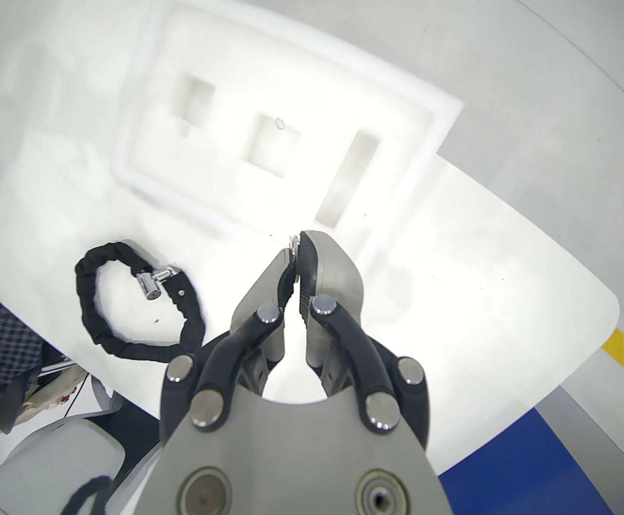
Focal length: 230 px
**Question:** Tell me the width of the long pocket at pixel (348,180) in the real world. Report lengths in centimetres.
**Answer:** My estimate is 2.4 cm.

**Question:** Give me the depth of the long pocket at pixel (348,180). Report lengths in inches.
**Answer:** Roughly 9.0 in from the viewpoint.

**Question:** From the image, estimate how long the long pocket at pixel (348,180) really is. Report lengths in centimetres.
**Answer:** 9.6 cm end to end.

